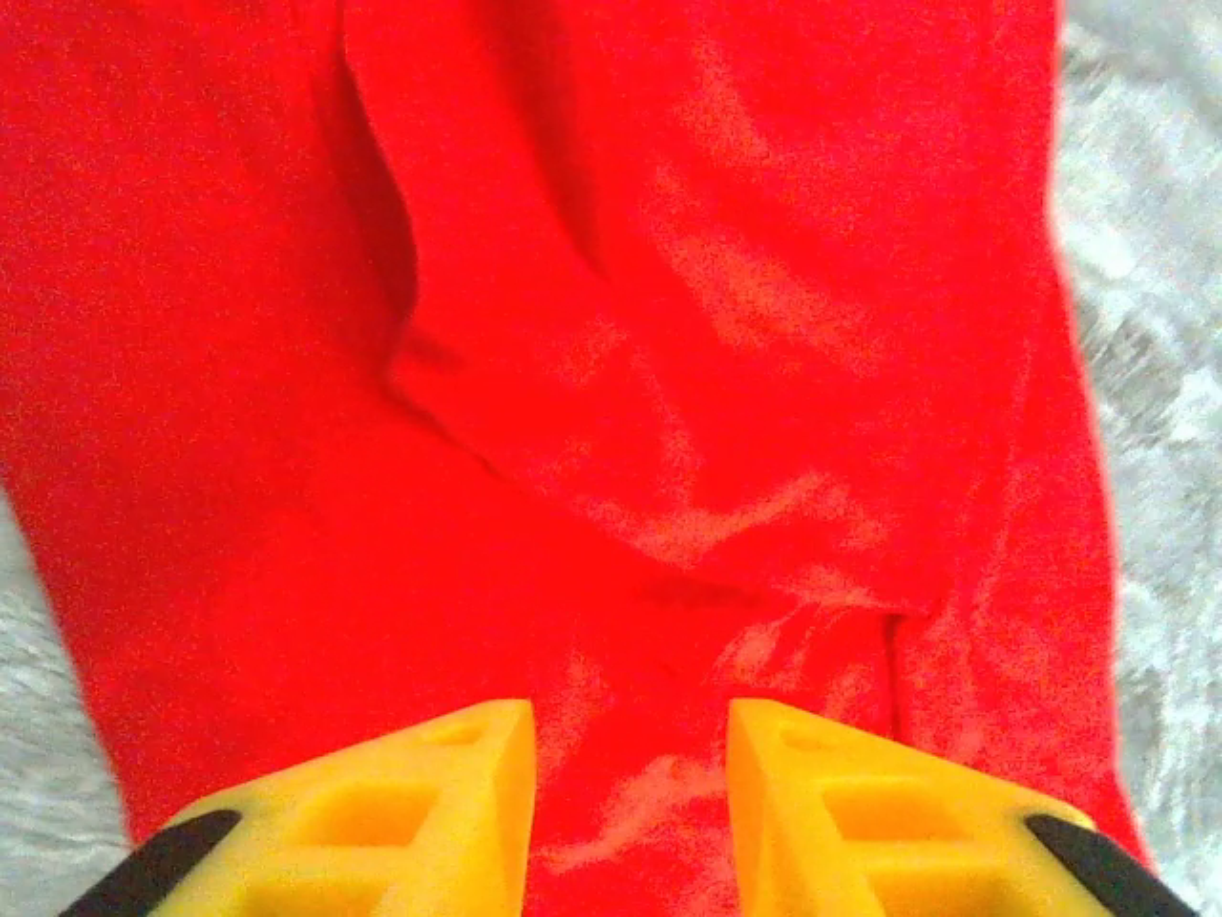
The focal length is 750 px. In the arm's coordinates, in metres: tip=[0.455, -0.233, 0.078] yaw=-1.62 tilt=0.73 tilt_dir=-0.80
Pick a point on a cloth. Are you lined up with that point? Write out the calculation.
Cloth: pixel (694, 411)
Spot straight below the gripper: (481, 663)
Gap right in the image ≈ 0.048 m
Gap up in the image ≈ 0.049 m
Image right, in the arm's axes = (cos(yaw), sin(yaw)) = (cos(-1.62), sin(-1.62)) = (-0.049, -0.999)
Image up, in the arm's axes = (-sin(yaw), cos(yaw)) = (0.999, -0.049)
Move = gap right · image right + gap up · image up = 0.048 · (-0.049, -0.999) + 0.049 · (0.999, -0.049) = (0.047, -0.050) m
Goal = tip + move = (0.455, -0.233) + (0.047, -0.050) = (0.502, -0.283) m
Distance to move = √(0.047² + (-0.050)²) = 0.069 m
Lined up (within 0.02 m)? 0.069 ≥ 0.02, so no
